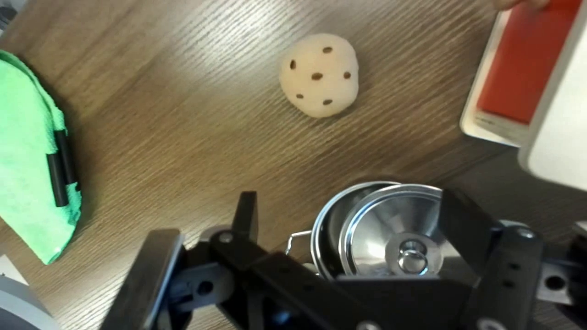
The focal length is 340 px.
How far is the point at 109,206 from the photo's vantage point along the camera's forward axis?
0.330m

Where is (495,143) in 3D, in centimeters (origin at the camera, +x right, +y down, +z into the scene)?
(13.6, -1.5, 22.8)

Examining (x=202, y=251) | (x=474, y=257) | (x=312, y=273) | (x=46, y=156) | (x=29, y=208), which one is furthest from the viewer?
(x=29, y=208)

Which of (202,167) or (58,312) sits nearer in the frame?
(202,167)

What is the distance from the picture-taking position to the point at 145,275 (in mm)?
92

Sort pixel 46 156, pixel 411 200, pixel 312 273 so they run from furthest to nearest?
pixel 46 156 > pixel 411 200 > pixel 312 273

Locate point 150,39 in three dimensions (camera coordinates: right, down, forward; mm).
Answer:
(-115, -102, 270)

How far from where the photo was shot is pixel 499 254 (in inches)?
3.83

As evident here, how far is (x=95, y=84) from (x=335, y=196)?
0.230 meters

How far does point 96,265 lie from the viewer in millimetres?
356

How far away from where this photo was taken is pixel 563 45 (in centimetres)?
14.0

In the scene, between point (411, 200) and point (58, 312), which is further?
point (58, 312)

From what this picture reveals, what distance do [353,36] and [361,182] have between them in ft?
0.347

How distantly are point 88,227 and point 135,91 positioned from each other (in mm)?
157

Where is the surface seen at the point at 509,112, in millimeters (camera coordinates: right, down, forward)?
(108, -27, 169)

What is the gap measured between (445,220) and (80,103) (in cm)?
31.3

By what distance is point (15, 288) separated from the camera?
15.51 inches

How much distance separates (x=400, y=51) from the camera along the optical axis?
22.6 cm

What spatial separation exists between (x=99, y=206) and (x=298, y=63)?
0.828 feet

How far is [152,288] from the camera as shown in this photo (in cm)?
8.7

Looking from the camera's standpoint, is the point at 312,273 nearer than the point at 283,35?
Yes

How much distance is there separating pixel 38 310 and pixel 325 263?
0.364 meters

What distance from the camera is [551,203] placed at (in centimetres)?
22.9
